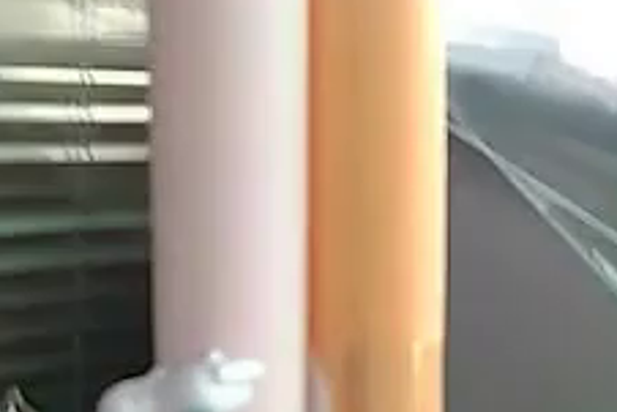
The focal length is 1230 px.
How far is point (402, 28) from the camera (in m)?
0.098
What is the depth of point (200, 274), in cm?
9.7
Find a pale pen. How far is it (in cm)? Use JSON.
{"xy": [222, 72], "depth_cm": 9.4}
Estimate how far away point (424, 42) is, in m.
0.100
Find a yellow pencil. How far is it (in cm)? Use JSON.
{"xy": [369, 206], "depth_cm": 10.0}
